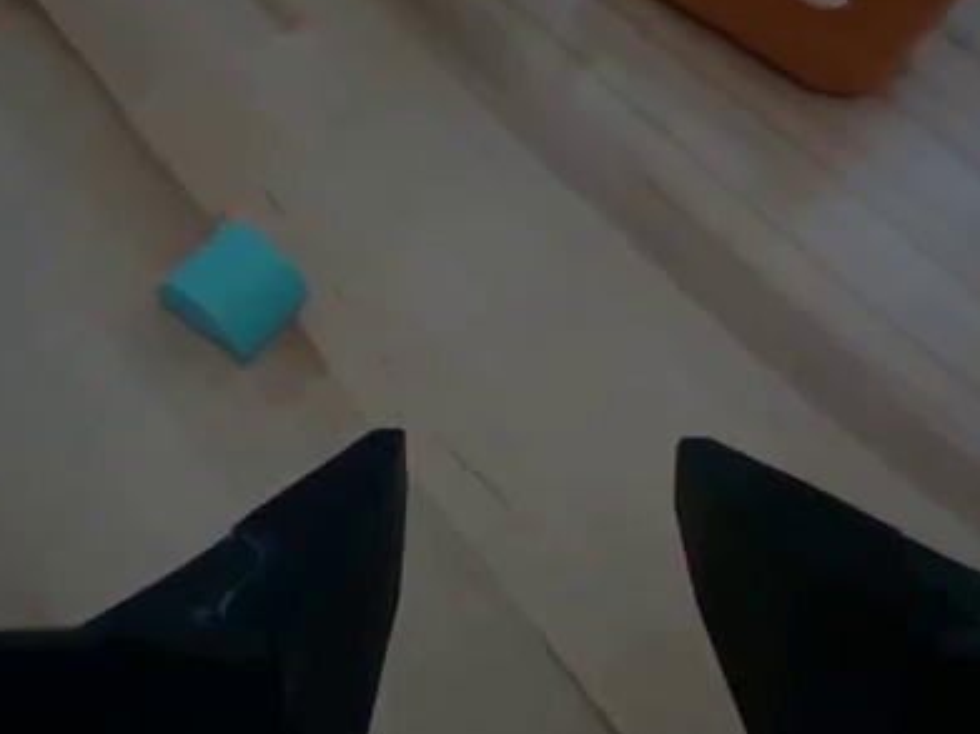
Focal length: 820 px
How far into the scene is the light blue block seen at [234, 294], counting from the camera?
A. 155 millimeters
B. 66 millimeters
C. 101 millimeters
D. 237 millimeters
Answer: D.
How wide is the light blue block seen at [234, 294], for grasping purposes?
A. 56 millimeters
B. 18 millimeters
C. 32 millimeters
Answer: C.
